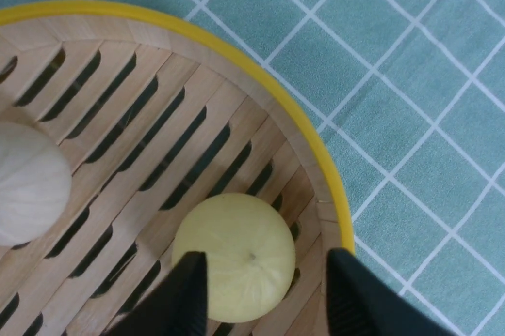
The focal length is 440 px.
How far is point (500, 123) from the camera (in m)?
0.26
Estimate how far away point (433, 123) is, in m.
0.26
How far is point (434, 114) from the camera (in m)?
0.26
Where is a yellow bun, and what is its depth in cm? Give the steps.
Location: (238, 244)
Edge pixels: (199, 203), (273, 308)
Size in pixels = sqrt((273 - 199)^2 + (308 - 203)^2) = 128 px
Physical size: about 5.3 cm
Depth = focal length * physical size / size in pixels = 440 * 5.3 / 128 = 18.2 cm
